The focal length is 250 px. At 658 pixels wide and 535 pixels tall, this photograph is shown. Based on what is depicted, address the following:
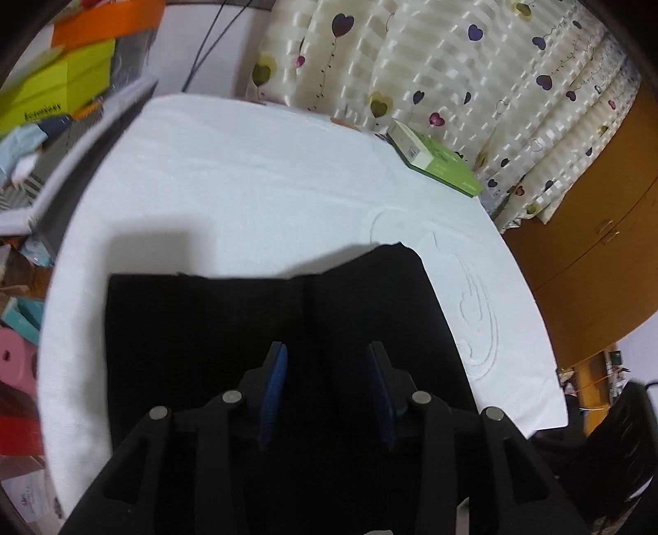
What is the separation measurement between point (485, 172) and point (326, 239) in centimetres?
81.2

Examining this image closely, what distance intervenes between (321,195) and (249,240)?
11.0 cm

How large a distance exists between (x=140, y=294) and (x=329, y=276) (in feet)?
0.452

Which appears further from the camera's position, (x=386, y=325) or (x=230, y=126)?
(x=230, y=126)

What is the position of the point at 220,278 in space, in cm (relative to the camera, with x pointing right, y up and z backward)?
(-7.2, 0.3, -16.4)

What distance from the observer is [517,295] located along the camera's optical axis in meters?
0.382

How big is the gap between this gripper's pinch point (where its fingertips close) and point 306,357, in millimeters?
34

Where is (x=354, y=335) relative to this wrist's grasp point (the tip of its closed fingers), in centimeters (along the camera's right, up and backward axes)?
(2.2, -0.2, -4.7)

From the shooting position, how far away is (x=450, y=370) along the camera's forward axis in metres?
0.202

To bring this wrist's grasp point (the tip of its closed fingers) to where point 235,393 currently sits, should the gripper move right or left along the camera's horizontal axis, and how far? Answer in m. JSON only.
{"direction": "left", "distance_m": 0.030}

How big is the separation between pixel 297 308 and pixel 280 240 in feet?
0.227

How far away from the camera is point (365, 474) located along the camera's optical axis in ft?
0.435

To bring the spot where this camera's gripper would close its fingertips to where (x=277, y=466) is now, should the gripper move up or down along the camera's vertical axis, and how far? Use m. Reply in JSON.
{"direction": "down", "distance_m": 0.071}

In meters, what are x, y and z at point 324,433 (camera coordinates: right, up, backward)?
(0.000, -0.094, -0.139)

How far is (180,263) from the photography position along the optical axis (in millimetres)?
164

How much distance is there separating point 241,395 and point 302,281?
0.122 m

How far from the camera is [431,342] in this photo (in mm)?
207

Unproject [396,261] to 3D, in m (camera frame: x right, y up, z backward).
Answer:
(0.069, 0.021, -0.235)

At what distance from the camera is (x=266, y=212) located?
0.223 m

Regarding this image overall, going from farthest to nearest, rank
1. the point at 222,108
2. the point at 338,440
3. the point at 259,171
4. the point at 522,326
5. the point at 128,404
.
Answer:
the point at 522,326, the point at 222,108, the point at 259,171, the point at 338,440, the point at 128,404

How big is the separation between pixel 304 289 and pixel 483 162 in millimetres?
862

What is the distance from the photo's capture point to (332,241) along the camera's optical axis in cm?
23.9

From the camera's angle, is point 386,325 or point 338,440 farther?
point 386,325

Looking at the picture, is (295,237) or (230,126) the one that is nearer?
(295,237)

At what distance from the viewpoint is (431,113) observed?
1.749 feet

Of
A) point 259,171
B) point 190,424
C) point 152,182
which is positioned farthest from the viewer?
point 259,171

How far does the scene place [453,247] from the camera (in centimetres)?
34.1
